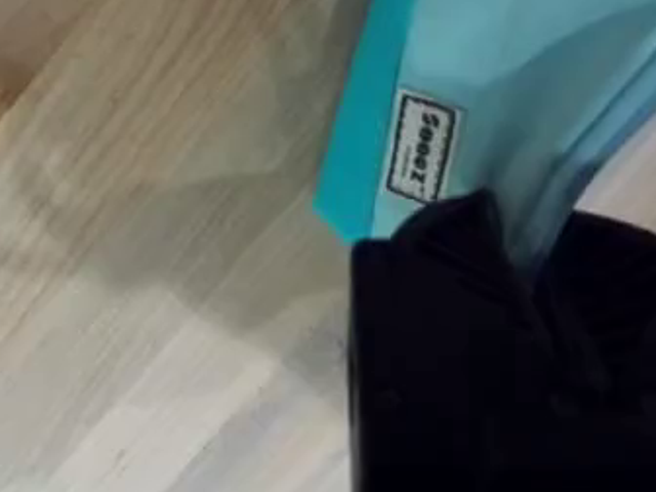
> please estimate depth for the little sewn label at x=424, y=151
about 21.0 cm
